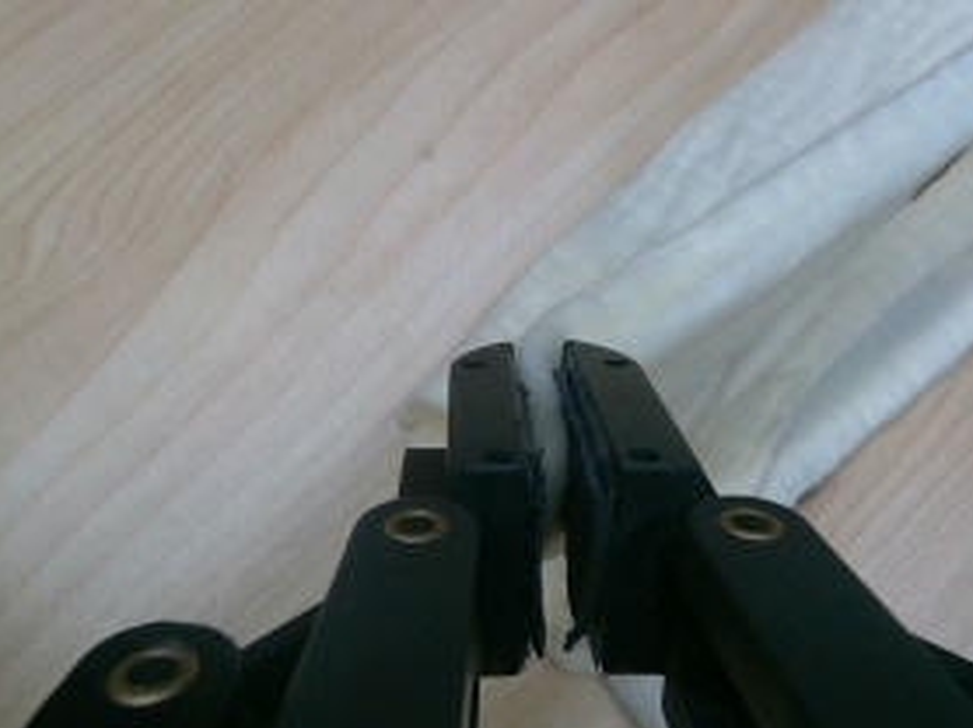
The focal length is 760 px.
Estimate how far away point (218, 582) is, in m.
0.148
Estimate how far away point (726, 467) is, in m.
0.141
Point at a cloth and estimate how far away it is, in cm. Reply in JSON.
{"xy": [873, 201], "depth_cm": 16.1}
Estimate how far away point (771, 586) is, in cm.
6.6
